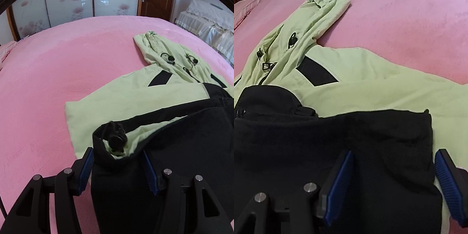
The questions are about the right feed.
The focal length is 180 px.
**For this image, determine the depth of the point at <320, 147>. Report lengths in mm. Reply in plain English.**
Measured from the camera, the point at <320, 147> is 153 mm away.

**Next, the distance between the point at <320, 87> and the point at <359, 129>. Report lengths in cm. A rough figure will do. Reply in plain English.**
Straight-line distance, the point at <320, 87> to the point at <359, 129>: 10 cm.

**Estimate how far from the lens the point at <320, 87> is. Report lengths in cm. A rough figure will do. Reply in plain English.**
The camera is separated from the point at <320, 87> by 22 cm.

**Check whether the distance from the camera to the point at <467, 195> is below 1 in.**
No.

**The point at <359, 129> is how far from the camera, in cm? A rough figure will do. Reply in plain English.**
The point at <359, 129> lies at roughly 14 cm from the camera.

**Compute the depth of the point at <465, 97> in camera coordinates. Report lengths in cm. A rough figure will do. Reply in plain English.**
Looking through the camera, the point at <465, 97> is about 13 cm away.

